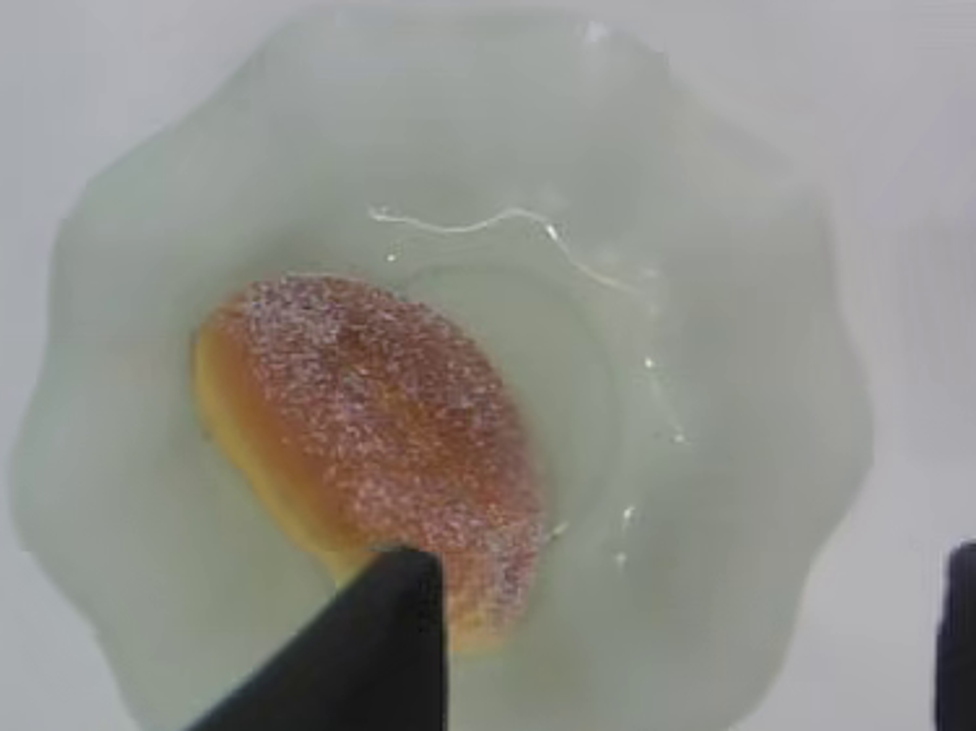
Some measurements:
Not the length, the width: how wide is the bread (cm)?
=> About 6.7 cm.
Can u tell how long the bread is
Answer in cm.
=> About 10.6 cm.
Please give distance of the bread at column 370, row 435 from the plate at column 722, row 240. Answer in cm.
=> About 11.7 cm.
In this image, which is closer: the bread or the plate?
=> The bread.
